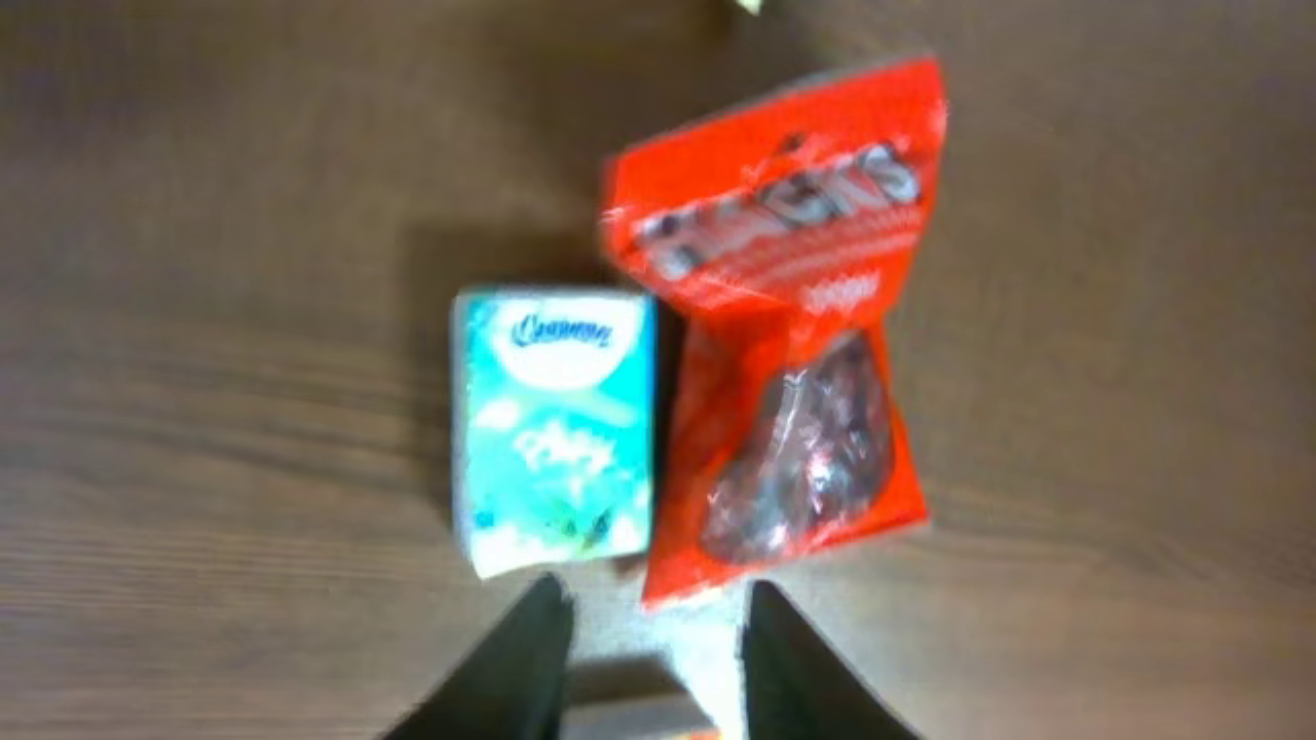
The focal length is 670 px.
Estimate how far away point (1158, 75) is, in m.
0.302
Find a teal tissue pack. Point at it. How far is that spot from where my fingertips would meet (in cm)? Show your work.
Where the fingertips would meet: pixel (650, 613), depth: about 9.5 cm
Teal tissue pack: pixel (550, 342), depth: about 17.7 cm
Forward = object depth - fingertip depth = 17.7 - 9.5 = 8.2 cm
Right of the fingertips: about -2.7 cm
Down from the fingertips: about -4.2 cm
Distance = sqrt(forward^2 + right^2 + down^2) = sqrt(8.2^2 + (-2.7)^2 + (-4.2)^2) = 9.6 cm
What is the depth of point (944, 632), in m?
0.287
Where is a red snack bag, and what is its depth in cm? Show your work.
Pixel: (770, 204)
Opposite edges: (767, 102), (816, 547)
Apparent span = sqrt((816 - 767)^2 + (547 - 102)^2) = 448 px
True span: about 13.2 cm
Depth = focal length * true span / apparent span = 670 * 13.2 / 448 = 19.7 cm
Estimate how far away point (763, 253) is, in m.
0.171
